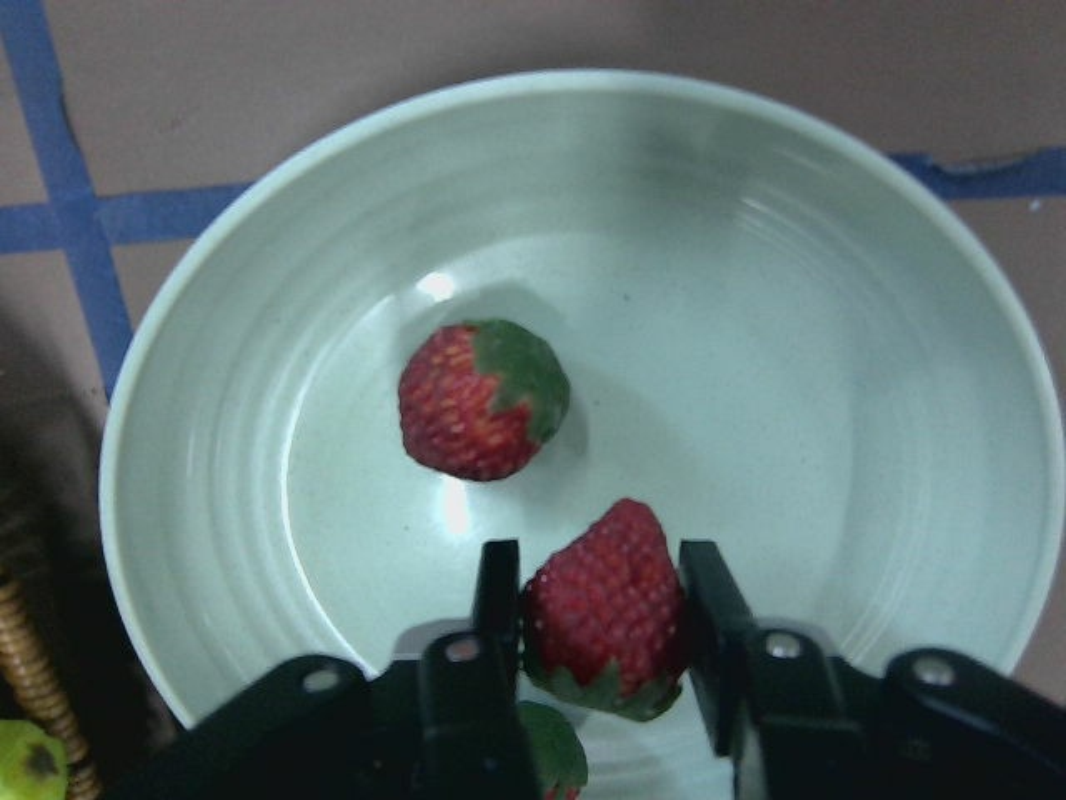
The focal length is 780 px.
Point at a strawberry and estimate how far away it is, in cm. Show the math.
Location: (487, 387)
Opposite edges: (445, 471), (517, 326)
Apparent size = √((517 - 445)² + (471 - 326)²) = 162 px
Actual size ≈ 3.1 cm
Distance = focal length × actual size / apparent size = 780 × 3.1 / 162 = 14.9 cm
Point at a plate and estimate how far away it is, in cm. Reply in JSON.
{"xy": [805, 362], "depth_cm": 16.2}
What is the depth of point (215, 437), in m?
0.162
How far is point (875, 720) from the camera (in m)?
0.102
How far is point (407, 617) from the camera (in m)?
0.190
